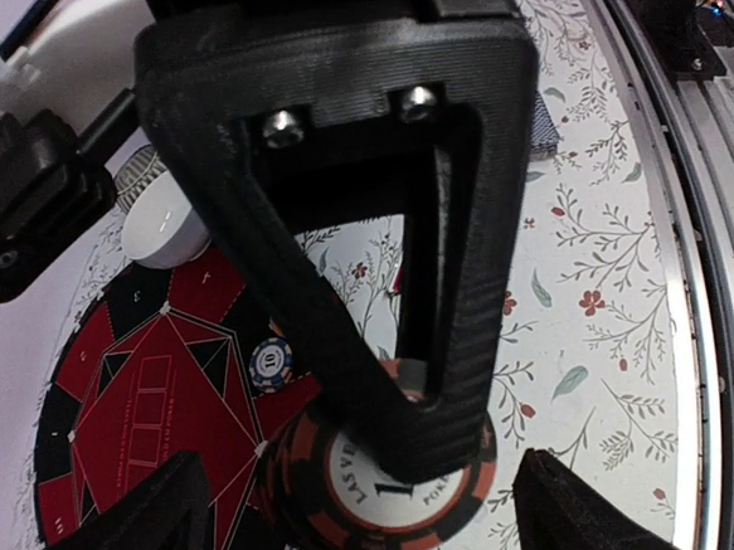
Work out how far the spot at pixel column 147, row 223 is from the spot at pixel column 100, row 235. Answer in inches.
9.0 inches.
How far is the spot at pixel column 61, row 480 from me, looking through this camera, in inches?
14.9 inches.
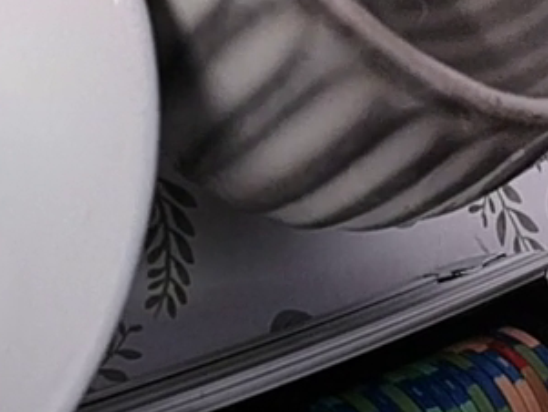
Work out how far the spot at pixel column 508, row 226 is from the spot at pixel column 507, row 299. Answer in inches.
1.8 inches.
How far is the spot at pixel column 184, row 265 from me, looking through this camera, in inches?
5.1 inches.
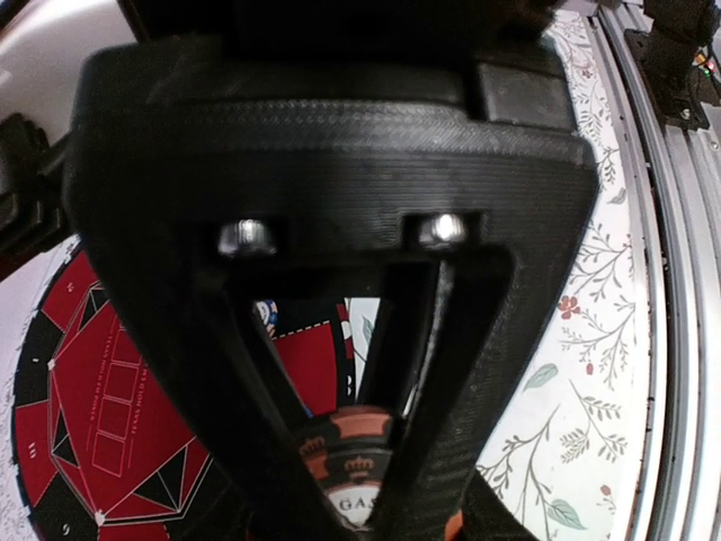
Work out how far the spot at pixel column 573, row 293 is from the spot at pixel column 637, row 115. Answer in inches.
10.0 inches.
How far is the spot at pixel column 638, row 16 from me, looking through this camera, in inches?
15.7 inches.
